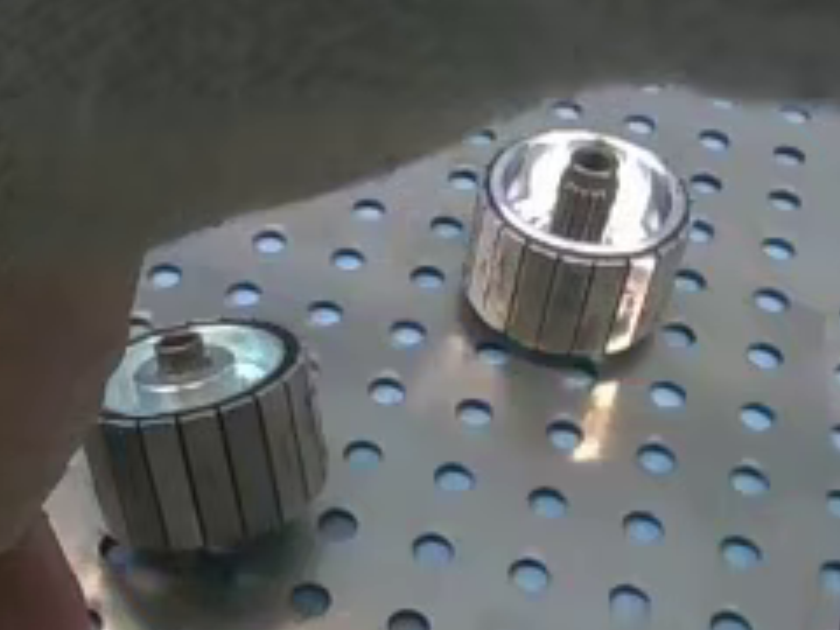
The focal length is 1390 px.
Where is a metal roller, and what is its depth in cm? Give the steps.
Pixel: (582, 218)
Endpoints: (548, 355), (603, 134)
Size in pixels = √((603 − 548)² + (355 − 134)²) = 228 px
Real size ≈ 3.9 cm
Depth = focal length × real size ÷ size in pixels = 1390 × 3.9 ÷ 228 = 23.8 cm
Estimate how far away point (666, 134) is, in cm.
29.5
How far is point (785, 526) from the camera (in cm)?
22.9
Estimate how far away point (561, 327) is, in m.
0.239
